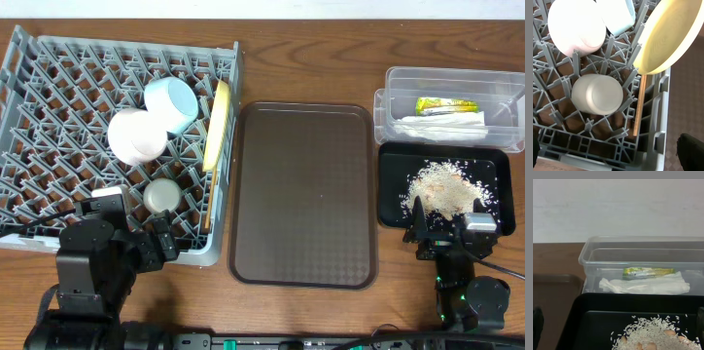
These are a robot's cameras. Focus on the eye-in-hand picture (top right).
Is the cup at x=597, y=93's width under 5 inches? yes
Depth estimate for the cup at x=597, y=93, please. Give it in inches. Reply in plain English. I'd say 8.5 inches.
